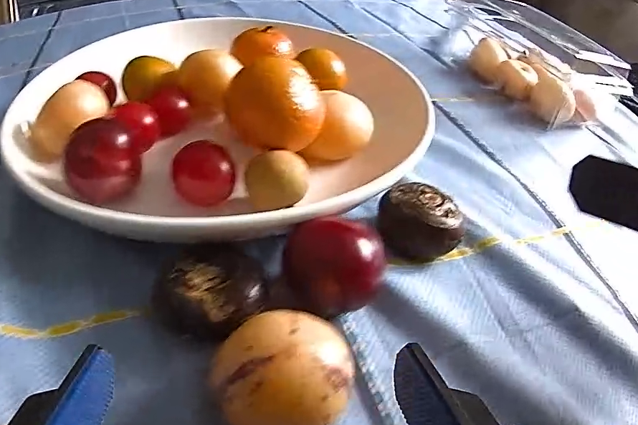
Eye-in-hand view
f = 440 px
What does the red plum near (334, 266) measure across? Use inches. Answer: 1.5in
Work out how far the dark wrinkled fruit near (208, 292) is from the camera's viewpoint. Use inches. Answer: 6.0in
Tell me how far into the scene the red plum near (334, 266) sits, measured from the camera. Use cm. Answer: 15.3cm
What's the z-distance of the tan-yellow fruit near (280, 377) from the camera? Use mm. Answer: 119mm
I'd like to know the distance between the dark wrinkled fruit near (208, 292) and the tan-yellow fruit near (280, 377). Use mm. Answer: 45mm
